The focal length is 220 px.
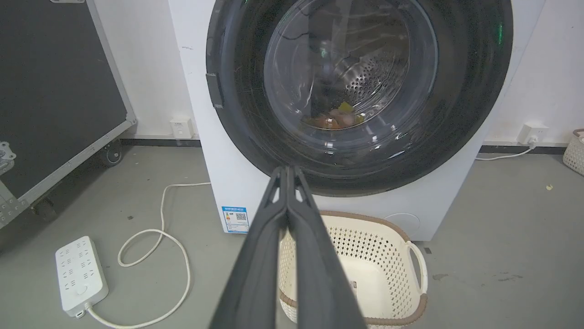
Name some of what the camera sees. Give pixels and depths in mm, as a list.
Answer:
- door (465,114): 379 mm

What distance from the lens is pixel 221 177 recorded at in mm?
552

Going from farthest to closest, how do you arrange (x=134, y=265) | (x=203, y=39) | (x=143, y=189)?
1. (x=143, y=189)
2. (x=134, y=265)
3. (x=203, y=39)

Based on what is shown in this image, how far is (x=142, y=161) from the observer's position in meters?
1.08

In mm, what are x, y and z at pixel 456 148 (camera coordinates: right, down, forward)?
(307, -21, 408)

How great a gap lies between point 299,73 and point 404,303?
513 millimetres

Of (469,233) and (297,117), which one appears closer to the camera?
(297,117)

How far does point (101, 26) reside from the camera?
0.85 m

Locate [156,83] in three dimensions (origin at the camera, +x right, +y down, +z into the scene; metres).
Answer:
(-0.618, -0.351, 1.002)

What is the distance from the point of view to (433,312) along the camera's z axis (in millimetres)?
510

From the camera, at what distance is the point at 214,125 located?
469mm

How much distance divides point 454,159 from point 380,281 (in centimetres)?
34.8

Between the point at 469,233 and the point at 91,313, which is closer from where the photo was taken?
the point at 91,313

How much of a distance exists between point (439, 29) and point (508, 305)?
65.8 cm

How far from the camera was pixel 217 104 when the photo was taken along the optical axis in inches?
16.03

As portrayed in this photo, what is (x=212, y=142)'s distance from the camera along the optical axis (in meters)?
0.49

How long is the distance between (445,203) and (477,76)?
326 mm

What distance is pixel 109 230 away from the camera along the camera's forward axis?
2.386 ft
